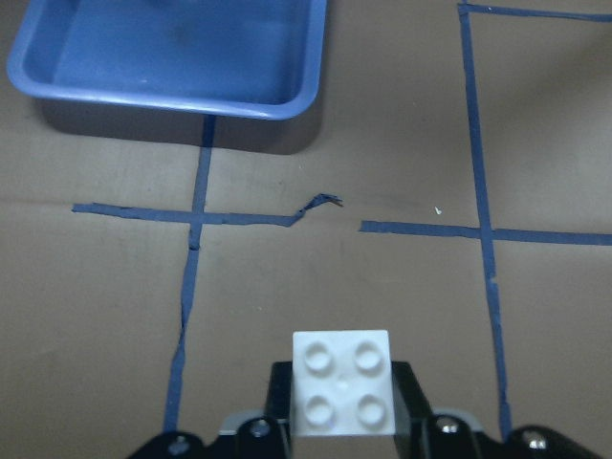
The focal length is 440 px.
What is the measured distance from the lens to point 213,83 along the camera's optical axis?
408 millimetres

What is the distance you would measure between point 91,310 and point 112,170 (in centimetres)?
11.9

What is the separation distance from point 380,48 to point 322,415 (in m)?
0.380

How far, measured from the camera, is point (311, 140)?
393mm

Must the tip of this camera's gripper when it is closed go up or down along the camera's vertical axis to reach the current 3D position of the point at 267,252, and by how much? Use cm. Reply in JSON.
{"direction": "up", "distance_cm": 3.9}

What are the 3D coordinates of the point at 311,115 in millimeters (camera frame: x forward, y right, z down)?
(401, 0, -101)

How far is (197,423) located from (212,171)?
0.198 m

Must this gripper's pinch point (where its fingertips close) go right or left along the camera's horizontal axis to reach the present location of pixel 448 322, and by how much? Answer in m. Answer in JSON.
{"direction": "right", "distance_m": 0.095}

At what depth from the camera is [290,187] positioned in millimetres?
376

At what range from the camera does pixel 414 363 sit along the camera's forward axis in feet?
1.084

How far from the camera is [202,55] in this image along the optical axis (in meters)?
0.419

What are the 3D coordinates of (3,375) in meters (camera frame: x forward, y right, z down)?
(0.319, -0.224, 0.108)

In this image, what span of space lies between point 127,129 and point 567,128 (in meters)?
0.398

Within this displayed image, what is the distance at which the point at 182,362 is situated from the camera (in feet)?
1.069

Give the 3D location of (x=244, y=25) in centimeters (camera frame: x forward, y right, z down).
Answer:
(43.3, -6.6, -19.8)

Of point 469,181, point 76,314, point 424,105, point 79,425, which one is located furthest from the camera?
point 424,105

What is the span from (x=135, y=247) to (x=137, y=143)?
9.4cm

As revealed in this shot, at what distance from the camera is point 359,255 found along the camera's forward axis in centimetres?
35.8

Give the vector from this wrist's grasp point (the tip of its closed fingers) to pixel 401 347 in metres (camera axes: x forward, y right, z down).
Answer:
(0.174, 0.057, 0.031)

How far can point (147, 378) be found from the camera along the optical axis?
0.322m

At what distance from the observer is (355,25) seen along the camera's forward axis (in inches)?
17.30

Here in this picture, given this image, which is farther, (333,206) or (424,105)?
(424,105)

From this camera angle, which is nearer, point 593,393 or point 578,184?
point 593,393

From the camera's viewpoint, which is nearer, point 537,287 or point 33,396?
point 33,396

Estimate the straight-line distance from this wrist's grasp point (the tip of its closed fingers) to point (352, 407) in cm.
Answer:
2.2

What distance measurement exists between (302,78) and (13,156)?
0.257 metres

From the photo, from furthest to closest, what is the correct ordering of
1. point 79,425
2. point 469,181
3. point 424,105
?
1. point 424,105
2. point 469,181
3. point 79,425
